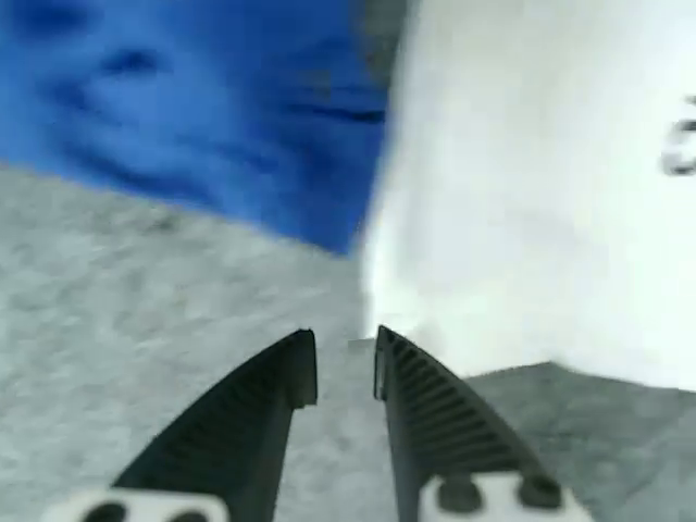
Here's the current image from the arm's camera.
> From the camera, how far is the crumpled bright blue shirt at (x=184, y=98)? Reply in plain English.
About 0.119 m from the camera.
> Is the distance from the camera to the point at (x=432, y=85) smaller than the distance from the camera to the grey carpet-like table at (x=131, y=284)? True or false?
True
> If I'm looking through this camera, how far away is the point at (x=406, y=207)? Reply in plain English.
The depth is 0.147 m.
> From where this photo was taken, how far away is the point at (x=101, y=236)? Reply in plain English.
Its depth is about 0.149 m.
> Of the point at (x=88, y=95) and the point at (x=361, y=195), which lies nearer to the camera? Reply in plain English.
That would be the point at (x=88, y=95).
